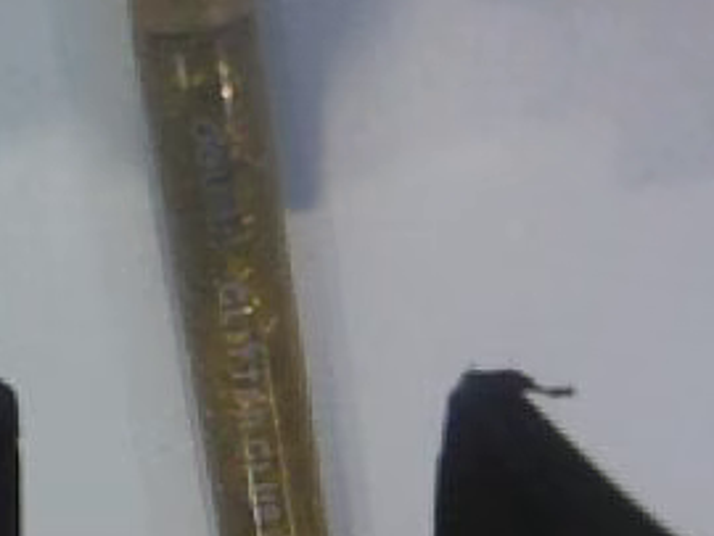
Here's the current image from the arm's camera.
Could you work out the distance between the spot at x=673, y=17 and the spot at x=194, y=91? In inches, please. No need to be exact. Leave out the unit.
2

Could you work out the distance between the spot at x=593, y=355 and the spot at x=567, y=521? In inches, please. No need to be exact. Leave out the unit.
3

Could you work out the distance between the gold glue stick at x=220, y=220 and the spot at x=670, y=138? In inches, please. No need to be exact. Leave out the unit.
2

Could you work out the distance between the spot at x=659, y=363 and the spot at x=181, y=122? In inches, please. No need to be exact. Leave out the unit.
3

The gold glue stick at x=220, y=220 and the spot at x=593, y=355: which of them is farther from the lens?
spot at x=593, y=355

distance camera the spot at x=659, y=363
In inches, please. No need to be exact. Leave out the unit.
7

